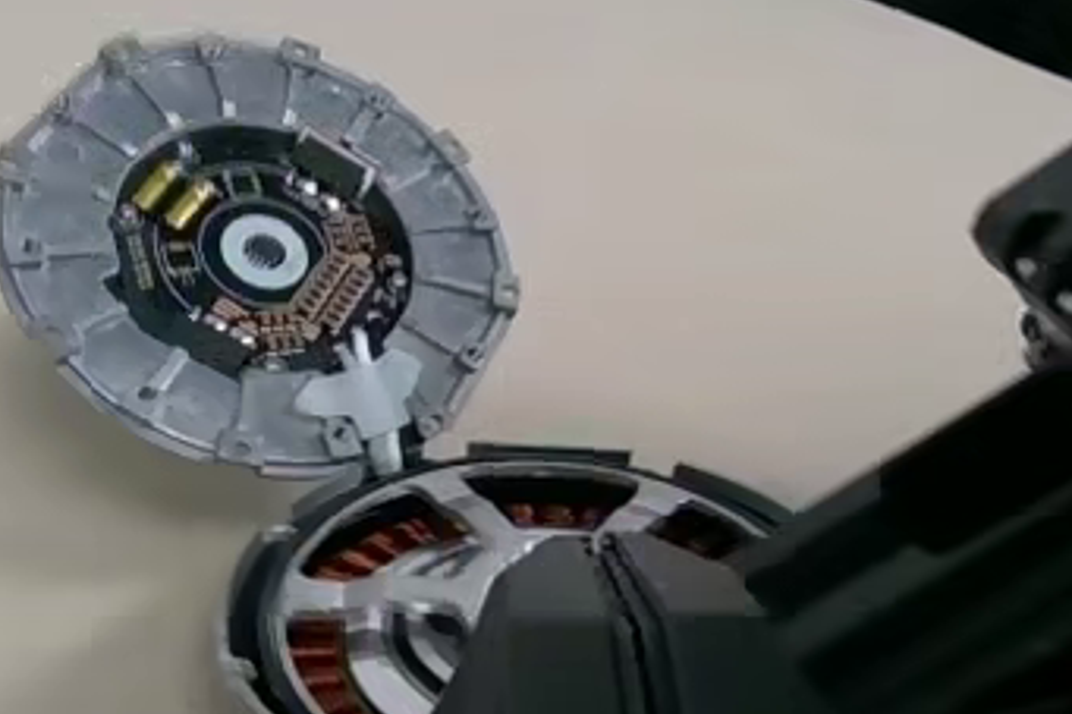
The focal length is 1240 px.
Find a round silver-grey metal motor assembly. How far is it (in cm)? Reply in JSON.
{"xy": [350, 614], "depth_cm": 16.7}
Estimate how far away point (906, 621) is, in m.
0.11
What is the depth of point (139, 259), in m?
0.20
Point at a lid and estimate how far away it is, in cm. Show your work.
Pixel: (246, 246)
Endpoints: (44, 109), (464, 403)
Size in the image = √((464 − 44)² + (403 − 109)²) = 513 px
True size ≈ 8.1 cm
Distance from the camera = focal length × true size ÷ size in the image = 1240 × 8.1 ÷ 513 = 19.6 cm
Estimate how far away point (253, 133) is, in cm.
20.3
